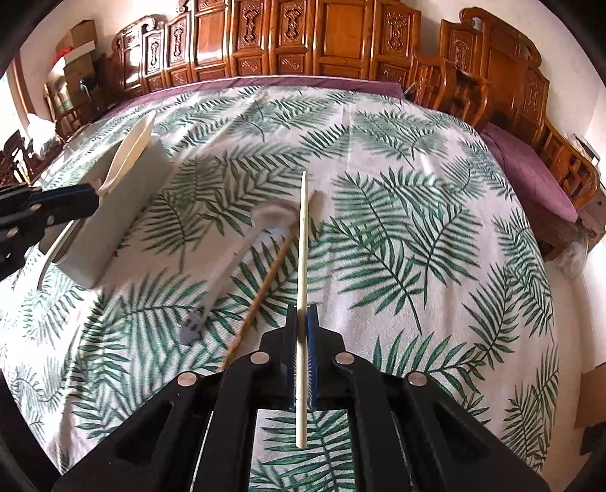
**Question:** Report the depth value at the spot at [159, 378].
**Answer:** 0.137 m

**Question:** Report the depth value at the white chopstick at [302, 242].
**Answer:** 0.154 m

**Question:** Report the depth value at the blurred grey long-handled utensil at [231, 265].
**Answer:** 0.190 m

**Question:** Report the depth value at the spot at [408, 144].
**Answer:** 0.300 m

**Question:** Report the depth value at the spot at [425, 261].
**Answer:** 0.191 m

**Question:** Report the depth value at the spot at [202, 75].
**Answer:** 0.943 m

